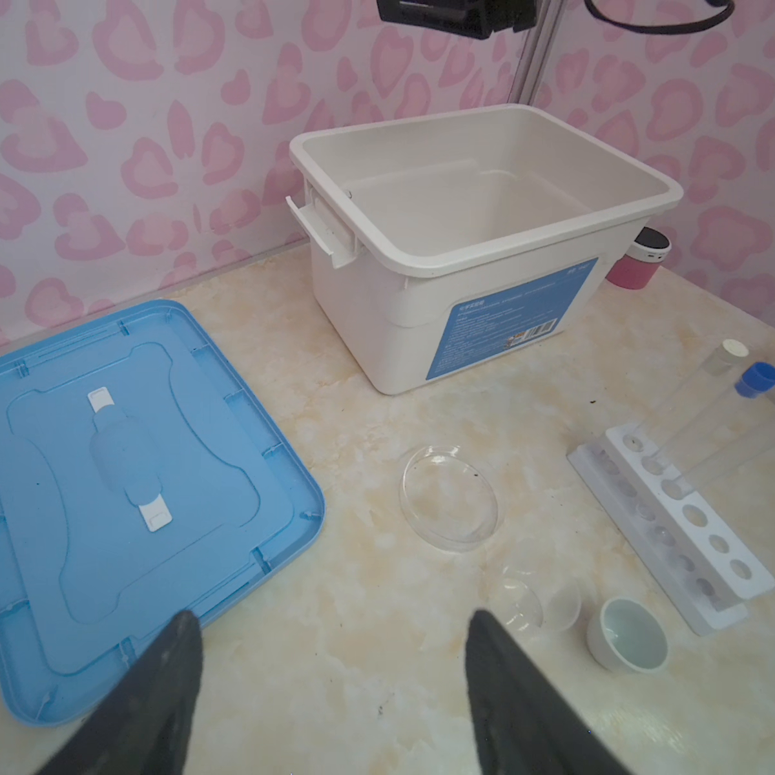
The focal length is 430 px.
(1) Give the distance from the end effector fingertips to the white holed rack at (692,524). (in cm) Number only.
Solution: 36.9
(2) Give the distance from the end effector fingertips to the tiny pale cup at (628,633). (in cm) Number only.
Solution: 32.6
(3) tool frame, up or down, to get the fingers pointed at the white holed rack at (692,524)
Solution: down
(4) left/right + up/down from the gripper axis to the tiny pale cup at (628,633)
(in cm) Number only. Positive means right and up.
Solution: (21.7, -19.9)
